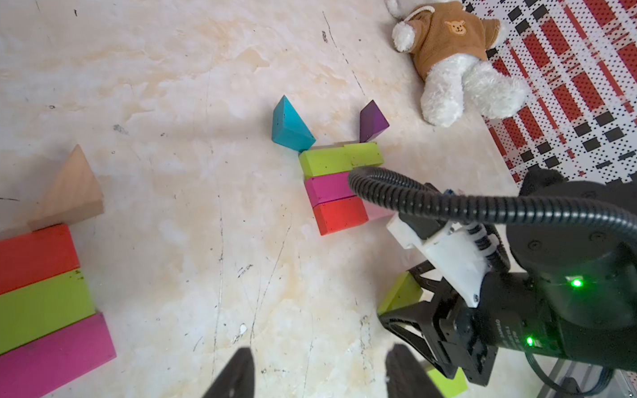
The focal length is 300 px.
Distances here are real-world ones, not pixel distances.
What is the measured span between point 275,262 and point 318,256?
0.048 meters

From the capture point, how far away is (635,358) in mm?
171

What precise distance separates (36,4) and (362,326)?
39.6cm

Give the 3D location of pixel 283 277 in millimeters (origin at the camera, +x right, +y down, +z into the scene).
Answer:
(-32, 68, 283)

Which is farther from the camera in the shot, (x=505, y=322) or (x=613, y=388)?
(x=613, y=388)

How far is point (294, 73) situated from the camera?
1.265 feet

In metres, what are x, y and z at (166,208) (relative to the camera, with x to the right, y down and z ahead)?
(-0.125, 0.007, 0.250)

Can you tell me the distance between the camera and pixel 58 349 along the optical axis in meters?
0.179

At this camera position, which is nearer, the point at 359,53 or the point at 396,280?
the point at 396,280

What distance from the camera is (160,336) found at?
21.9cm

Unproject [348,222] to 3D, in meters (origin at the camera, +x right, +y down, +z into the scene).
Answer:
(0.032, 0.024, 0.327)

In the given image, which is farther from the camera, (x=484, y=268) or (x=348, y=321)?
(x=348, y=321)

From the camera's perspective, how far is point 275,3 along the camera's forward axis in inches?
16.30

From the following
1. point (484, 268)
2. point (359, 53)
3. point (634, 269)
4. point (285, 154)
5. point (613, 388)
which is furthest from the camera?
point (613, 388)

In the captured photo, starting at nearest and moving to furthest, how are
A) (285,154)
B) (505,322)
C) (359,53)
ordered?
1. (505,322)
2. (285,154)
3. (359,53)

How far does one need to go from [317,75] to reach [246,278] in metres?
0.271

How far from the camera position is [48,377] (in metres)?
0.173

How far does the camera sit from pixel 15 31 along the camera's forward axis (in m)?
0.236

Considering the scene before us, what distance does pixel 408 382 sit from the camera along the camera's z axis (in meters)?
0.078

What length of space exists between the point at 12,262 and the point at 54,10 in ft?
0.677

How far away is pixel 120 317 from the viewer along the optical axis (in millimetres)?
211

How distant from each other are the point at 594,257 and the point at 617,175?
559mm

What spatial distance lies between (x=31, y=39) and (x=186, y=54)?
11.9 centimetres
